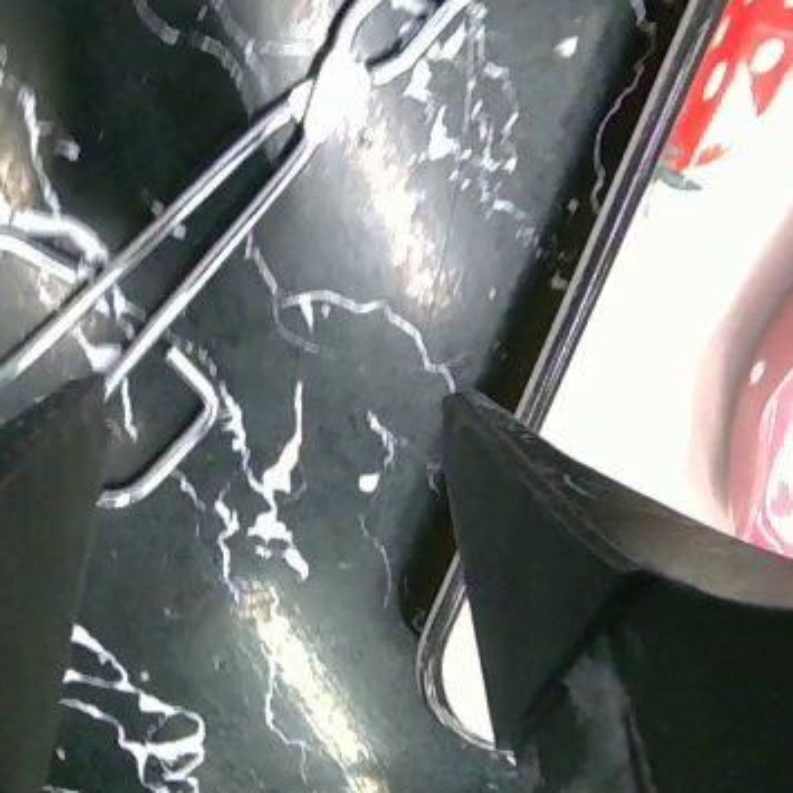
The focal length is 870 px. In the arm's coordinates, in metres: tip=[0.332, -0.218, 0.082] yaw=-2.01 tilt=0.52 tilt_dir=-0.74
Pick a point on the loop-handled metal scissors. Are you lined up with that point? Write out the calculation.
Loop-handled metal scissors: at (331, 97)
Where the gripper would land: (230, 269)
Gap right in the picture ~ 0.025 m
Gap up in the picture ~ 0.041 m
Picture right, in the arm's axes = (cos(yaw), sin(yaw)) = (cos(-2.01), sin(-2.01)) = (-0.425, -0.905)
Picture up, in the arm's axes = (-sin(yaw), cos(yaw)) = (0.905, -0.425)
Move = gap right * picture right + gap up * picture up = 0.025 * (-0.425, -0.905) + 0.041 * (0.905, -0.425) = (0.026, -0.040) m
Target = tip + move = (0.332, -0.218) + (0.026, -0.040) = (0.358, -0.258) m
Distance to move = sqrt(0.026**2 + (-0.040)**2) = 0.048 m
Lined up (within 0.02 m)? 0.048 >= 0.02, so no
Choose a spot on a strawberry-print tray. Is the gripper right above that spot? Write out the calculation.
Strawberry-print tray: at (767, 351)
Where the gripper would land: (230, 269)
Gap right in the picture ~ 0.143 m
Gap up in the picture ~ -0.025 m
Picture right, in the arm's axes = (cos(yaw), sin(yaw)) = (cos(-2.01), sin(-2.01)) = (-0.425, -0.905)
Picture up, in the arm's axes = (-sin(yaw), cos(yaw)) = (0.905, -0.425)
Move = gap right * picture right + gap up * picture up = 0.143 * (-0.425, -0.905) + (-0.025) * (0.905, -0.425) = (-0.083, -0.119) m
Target = tip + move = (0.332, -0.218) + (-0.083, -0.119) = (0.249, -0.337) m
Distance to move = sqrt((-0.083)**2 + (-0.119)**2) = 0.145 m
Lined up (within 0.02 m)? 0.145 >= 0.02, so no
